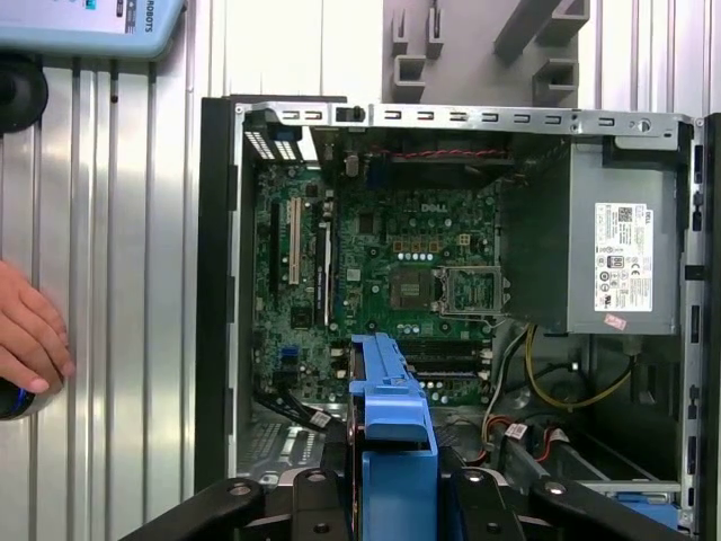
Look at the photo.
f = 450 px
### What's the distance to the spot at pixel [78, 106] from the camera position?
18.6 in.

### Please estimate how far the spot at pixel [495, 379] lies from the spot at pixel [318, 41].
15.9 in.

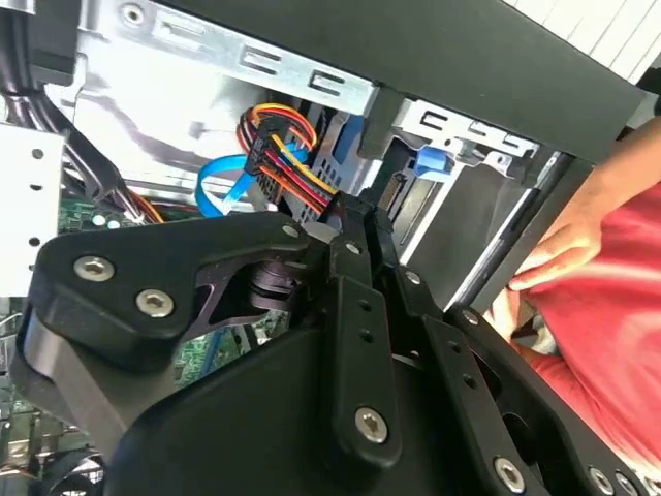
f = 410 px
### What's the distance to the spot at pixel [74, 402] from the camera position?
2.6 in.

### Please estimate how far the spot at pixel [640, 133] lies from the spot at pixel [304, 333].
24.5 in.

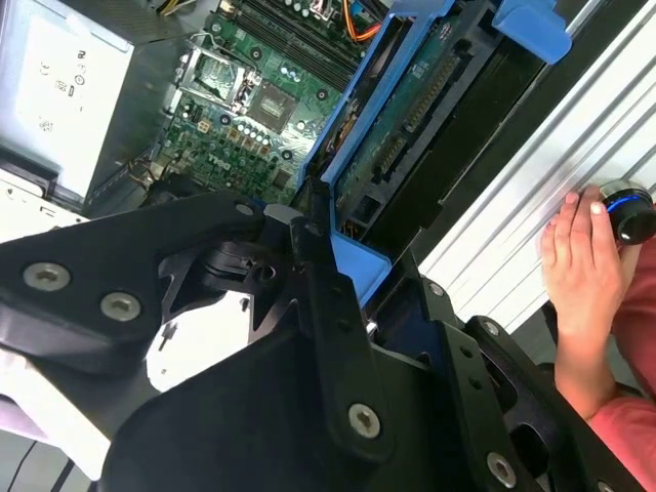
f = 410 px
### What's the distance to the spot at pixel [444, 119] from the camera position?
4.4 in.

### Please estimate how far the spot at pixel [356, 427] lies from the spot at pixel [444, 119].
3.3 in.

